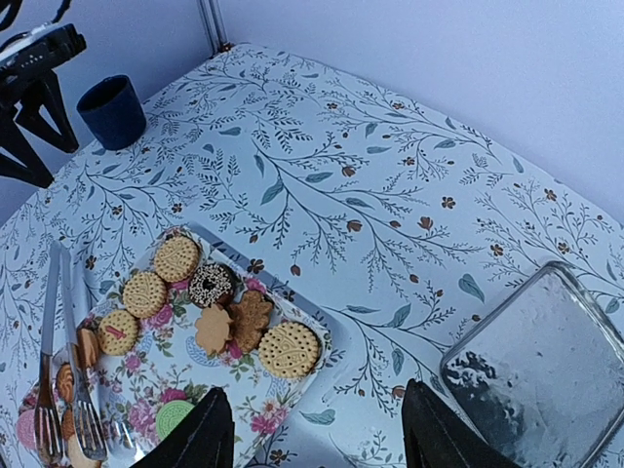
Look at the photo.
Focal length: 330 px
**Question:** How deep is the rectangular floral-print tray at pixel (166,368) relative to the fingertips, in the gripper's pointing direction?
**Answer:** Roughly 12.2 centimeters.

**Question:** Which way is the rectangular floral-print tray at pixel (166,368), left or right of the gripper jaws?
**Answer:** Left for the rectangular floral-print tray at pixel (166,368).

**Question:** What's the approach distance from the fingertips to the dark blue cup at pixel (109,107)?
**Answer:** About 34.6 centimeters.

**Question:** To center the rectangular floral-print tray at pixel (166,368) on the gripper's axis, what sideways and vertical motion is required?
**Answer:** The gripper should go 13.2 centimeters left and 13.3 centimeters down.

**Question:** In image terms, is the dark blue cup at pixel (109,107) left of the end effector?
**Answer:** yep

